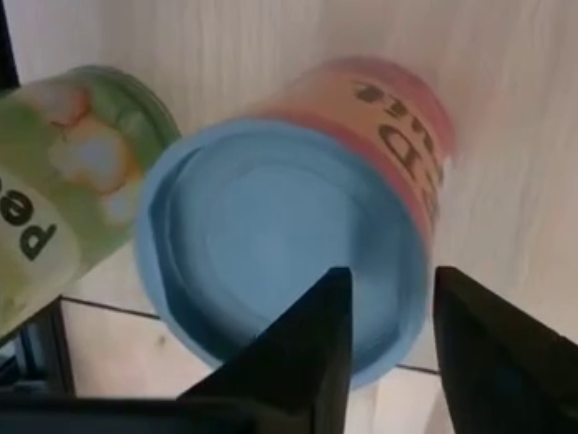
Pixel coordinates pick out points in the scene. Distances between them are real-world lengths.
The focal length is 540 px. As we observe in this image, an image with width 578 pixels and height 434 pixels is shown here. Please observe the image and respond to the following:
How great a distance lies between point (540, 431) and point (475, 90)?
0.123 meters

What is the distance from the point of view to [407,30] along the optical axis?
16.0 cm

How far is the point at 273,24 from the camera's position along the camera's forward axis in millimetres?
174

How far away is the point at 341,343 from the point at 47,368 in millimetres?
278

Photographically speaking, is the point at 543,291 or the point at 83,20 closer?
the point at 83,20

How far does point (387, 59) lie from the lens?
16.5cm

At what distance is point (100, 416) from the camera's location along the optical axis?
0.037 metres

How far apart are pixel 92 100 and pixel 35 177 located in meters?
0.039

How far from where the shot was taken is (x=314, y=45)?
17.2 centimetres

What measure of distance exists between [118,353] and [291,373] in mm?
246

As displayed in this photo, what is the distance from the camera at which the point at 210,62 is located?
0.187 metres

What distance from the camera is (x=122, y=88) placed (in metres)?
0.190

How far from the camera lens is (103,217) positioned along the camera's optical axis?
0.173 metres

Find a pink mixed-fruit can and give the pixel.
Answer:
(286,248)

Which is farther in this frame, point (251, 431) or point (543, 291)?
point (543, 291)

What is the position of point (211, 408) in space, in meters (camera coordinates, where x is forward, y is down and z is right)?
(0.037, 0.013, -0.005)

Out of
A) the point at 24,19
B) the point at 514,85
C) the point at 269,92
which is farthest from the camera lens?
the point at 24,19

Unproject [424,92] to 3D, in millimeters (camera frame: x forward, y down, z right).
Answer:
(159, -38, 41)
